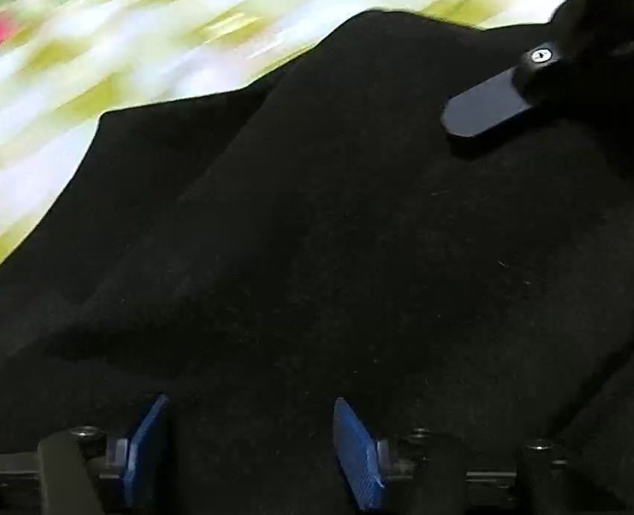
**camera to the surface at column 92, row 63 distance pls
a: 25.0 in
b: 77.0 in
c: 43.9 in
d: 14.3 in**
d

**Need depth of the surface at column 113, row 369 from the camera.
a: 3.2 in
b: 6.4 in
c: 2.3 in
d: 4.5 in**
b

**Please tell me the depth of the surface at column 48, row 487 as seen from the camera.
a: 2.9 in
b: 5.9 in**
a

**From where the camera is, is the surface at column 306, row 22 the more distant one compared to the surface at column 2, row 392?
a: Yes
b: No**
a

**Need depth of the surface at column 49, row 265 from the camera.
a: 8.0 in
b: 15.1 in**
a

**the surface at column 83, row 83 further than 26 in from cam
a: No
b: Yes**
a

